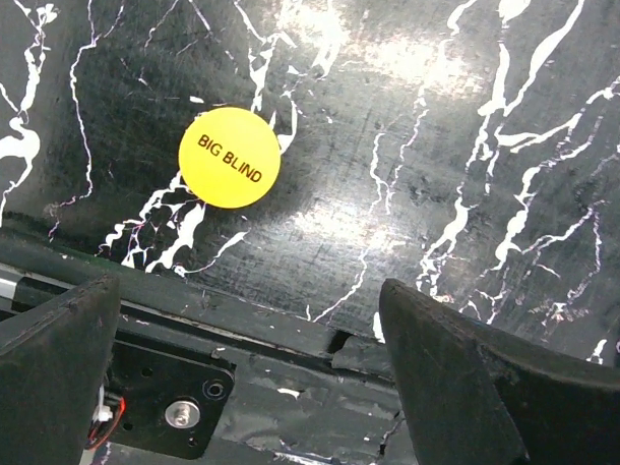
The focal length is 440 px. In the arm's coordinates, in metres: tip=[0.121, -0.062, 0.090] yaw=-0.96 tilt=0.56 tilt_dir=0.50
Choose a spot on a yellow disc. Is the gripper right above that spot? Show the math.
Yellow disc: at (231, 147)
Going straight down, the gripper lands at: (237, 221)
Error right in the image: about -0.003 m
Error up in the image: about 0.038 m
Image right, in the arm's axes = (cos(yaw), sin(yaw)) = (cos(-0.96), sin(-0.96)) = (0.574, -0.819)
Image up, in the arm's axes = (-sin(yaw), cos(yaw)) = (0.819, 0.574)
Move = error right * image right + error up * image up = -0.003 * (0.574, -0.819) + 0.038 * (0.819, 0.574) = (0.029, 0.024) m
New position = tip + move = (0.121, -0.062) + (0.029, 0.024) = (0.150, -0.038) m
Distance to move = sqrt(0.029^2 + 0.024^2) = 0.038 m
Lined up (within 0.02 m)? 0.038 >= 0.02, so no
